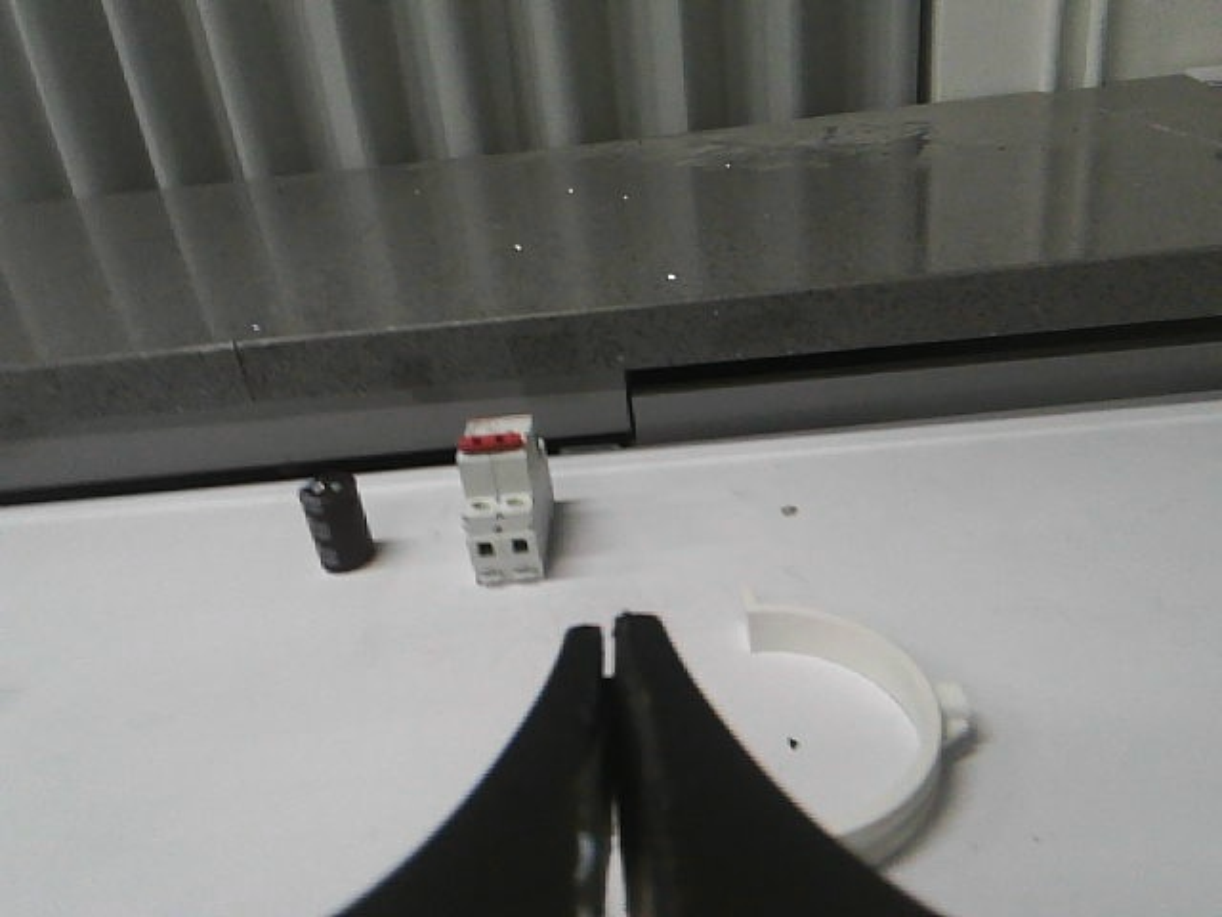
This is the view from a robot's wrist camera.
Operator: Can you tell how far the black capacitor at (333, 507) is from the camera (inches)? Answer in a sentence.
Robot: The black capacitor at (333, 507) lies at roughly 19 inches from the camera.
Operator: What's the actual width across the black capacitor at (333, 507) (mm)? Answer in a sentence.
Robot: Measured across, the black capacitor at (333, 507) comes to 28 millimeters.
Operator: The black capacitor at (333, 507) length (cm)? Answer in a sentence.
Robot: In real life, the black capacitor at (333, 507) is about 5 centimeters long.
